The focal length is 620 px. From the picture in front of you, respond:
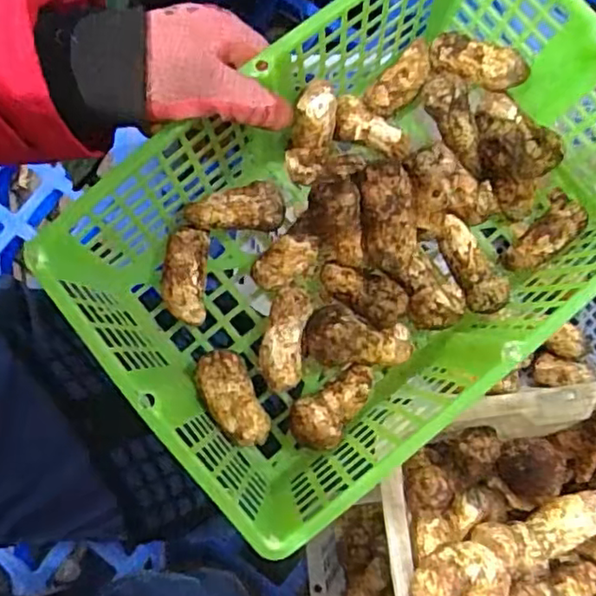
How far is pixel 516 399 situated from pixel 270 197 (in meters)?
0.20

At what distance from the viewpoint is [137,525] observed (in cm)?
43.8

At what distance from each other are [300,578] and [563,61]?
1.829 feet

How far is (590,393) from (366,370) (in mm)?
139

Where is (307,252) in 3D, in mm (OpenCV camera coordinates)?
(6, -30, 411)

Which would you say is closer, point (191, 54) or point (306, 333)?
point (191, 54)

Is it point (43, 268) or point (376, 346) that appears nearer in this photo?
point (43, 268)

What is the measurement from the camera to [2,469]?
0.40 meters

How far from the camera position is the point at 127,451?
41.1 centimetres

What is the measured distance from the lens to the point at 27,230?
79.6 cm

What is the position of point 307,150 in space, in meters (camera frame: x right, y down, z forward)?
(0.007, -0.099, 0.412)

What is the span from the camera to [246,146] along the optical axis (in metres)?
0.41

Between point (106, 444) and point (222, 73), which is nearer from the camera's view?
point (222, 73)

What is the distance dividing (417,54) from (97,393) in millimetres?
323

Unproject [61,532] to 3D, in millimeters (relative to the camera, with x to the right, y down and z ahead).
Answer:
(-164, 163, 428)

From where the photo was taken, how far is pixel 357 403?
0.40m

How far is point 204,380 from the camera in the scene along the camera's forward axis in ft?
1.28

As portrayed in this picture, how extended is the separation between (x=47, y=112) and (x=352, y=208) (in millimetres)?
179

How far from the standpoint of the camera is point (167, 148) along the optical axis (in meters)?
0.35

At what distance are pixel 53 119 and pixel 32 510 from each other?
0.27 meters

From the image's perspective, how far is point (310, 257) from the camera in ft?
1.35
